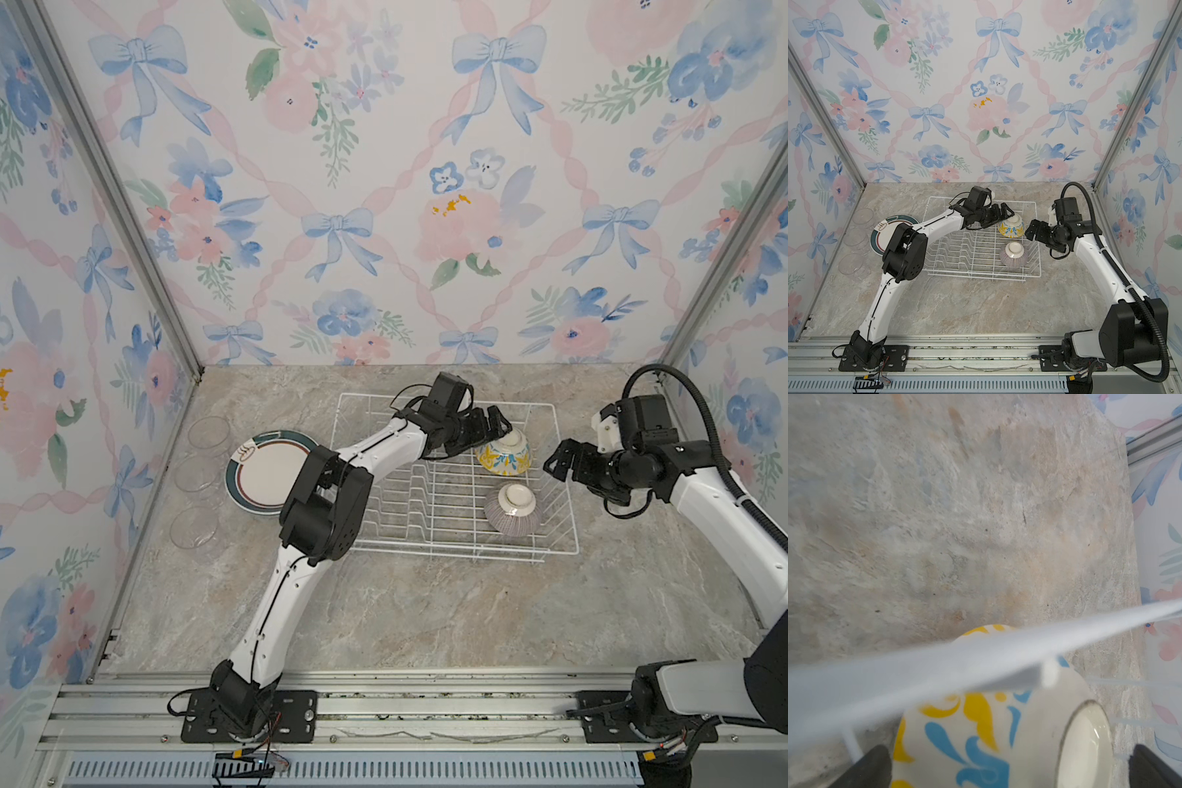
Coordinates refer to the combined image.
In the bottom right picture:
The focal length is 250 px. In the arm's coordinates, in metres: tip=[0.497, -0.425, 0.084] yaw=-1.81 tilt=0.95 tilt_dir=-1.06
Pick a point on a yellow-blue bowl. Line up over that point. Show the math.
Yellow-blue bowl: at (987, 754)
Spot straight below the gripper: (924, 724)
Gap right in the image ≈ -0.012 m, after correcting for the viewing angle (in raw pixels, the point is right of the landing spot)
Gap up in the image ≈ 0.006 m, after correcting for the viewing angle (in raw pixels, the point is below the landing spot)
Image right, in the arm's axes = (cos(yaw), sin(yaw)) = (cos(-1.81), sin(-1.81)) = (-0.237, -0.972)
Image up, in the arm's axes = (-sin(yaw), cos(yaw)) = (0.972, -0.237)
Move = gap right * image right + gap up * image up = -0.012 * (-0.237, -0.972) + 0.006 * (0.972, -0.237) = (0.009, 0.010) m
New position = tip + move = (0.497, -0.425) + (0.009, 0.010) = (0.506, -0.415) m
Length of the move = sqrt(0.009^2 + 0.010^2) = 0.013 m
Already lined up (within 0.02 m)? 0.013 < 0.02, so yes
